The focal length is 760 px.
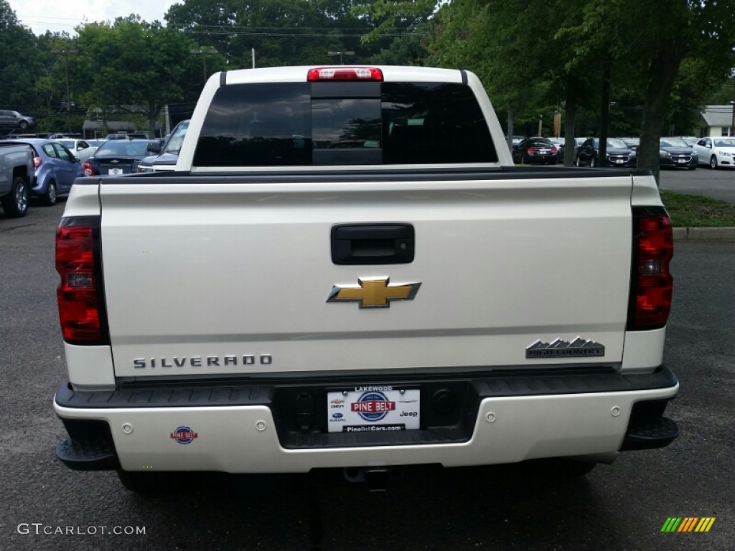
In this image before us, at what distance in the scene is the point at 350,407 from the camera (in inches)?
116

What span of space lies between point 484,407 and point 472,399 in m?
0.07

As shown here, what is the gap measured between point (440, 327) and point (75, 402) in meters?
1.38

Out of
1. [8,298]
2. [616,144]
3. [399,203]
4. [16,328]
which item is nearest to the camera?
[399,203]

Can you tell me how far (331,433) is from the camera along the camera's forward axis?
2949 millimetres

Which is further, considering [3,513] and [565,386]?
[3,513]

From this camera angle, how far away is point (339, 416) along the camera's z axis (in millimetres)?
2938

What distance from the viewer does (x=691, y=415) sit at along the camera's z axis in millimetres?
4895

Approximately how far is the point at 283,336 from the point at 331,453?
472 mm

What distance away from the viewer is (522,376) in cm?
297

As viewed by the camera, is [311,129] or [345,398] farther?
[311,129]

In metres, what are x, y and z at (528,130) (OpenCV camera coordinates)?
(14.87, -13.34, 70.44)

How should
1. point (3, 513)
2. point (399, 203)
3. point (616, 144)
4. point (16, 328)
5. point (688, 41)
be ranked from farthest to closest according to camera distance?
point (616, 144), point (688, 41), point (16, 328), point (3, 513), point (399, 203)

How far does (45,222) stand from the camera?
15.0m

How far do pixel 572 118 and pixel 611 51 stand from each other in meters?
9.32

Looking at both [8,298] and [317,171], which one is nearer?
[317,171]

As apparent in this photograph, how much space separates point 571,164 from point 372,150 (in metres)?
19.8

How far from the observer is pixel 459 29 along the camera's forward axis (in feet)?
50.7

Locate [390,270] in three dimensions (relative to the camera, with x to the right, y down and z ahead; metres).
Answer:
(0.09, -0.02, 2.83)

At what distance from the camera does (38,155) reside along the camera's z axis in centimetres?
1742

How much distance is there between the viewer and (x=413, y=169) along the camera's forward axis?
440cm

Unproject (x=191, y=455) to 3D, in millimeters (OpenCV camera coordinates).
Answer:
(-656, 672, 2842)

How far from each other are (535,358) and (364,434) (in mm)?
725
